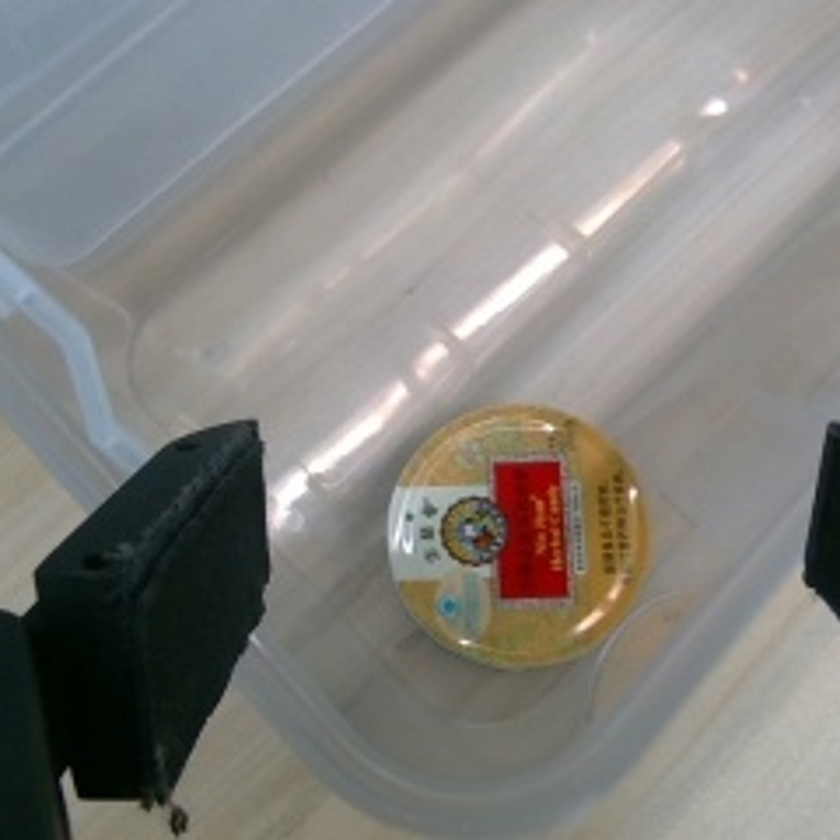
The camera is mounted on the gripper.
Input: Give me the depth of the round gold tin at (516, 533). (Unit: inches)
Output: 7.9 inches, roughly.
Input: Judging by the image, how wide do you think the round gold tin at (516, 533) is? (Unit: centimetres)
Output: Somewhere near 6.7 centimetres.
